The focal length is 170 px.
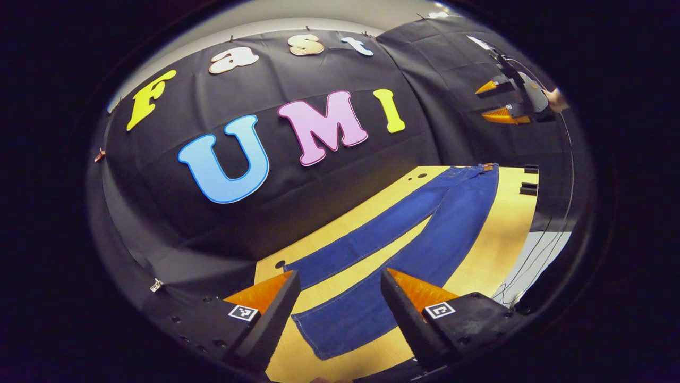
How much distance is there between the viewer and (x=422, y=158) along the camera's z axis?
1.004 m

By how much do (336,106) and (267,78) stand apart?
37.0 centimetres

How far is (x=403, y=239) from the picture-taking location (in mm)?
481

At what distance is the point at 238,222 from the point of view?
0.637 m

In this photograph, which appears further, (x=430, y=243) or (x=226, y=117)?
(x=226, y=117)

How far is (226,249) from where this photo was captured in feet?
2.102

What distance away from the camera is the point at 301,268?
559 mm

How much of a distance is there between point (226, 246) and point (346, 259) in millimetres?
570

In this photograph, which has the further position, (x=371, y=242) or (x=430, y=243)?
(x=371, y=242)

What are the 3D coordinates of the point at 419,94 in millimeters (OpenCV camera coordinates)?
(598, -844, 963)

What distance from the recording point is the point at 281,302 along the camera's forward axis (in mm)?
85

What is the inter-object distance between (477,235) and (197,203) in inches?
38.54

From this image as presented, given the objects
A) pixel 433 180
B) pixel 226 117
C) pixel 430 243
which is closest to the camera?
pixel 430 243

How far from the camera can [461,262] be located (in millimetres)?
286

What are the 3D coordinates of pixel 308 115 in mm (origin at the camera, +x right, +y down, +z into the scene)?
(-135, -386, 656)

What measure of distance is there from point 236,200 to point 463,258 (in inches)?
30.57

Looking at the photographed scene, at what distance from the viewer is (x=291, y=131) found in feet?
2.105

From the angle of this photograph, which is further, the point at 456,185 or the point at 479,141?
the point at 479,141

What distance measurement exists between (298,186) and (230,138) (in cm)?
37.4

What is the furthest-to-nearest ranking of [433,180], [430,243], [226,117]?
[433,180] > [226,117] > [430,243]

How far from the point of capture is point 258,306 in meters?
0.074

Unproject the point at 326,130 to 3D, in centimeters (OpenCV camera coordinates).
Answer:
(-5.5, -31.9, 70.1)

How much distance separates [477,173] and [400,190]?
40.8 cm
